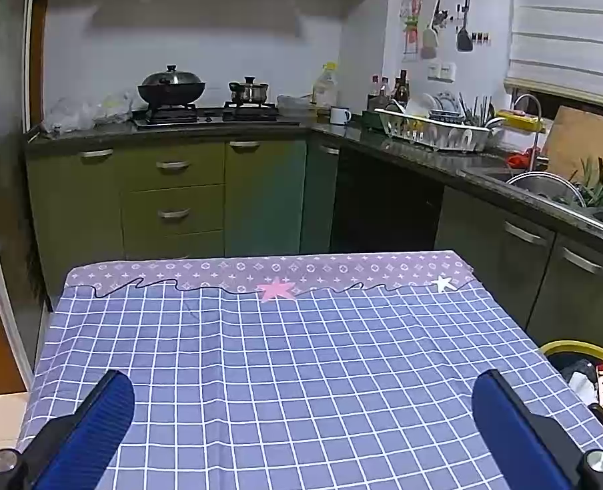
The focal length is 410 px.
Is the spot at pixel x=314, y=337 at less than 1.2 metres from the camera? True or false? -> True.
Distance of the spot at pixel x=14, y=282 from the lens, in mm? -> 1141 millimetres.
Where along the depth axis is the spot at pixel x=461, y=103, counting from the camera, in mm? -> 1598 millimetres.
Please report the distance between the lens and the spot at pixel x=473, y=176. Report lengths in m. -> 1.094 metres.
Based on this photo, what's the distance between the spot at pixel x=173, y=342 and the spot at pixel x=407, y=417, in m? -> 0.270 metres.
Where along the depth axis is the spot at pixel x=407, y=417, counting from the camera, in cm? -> 36.5 centimetres.
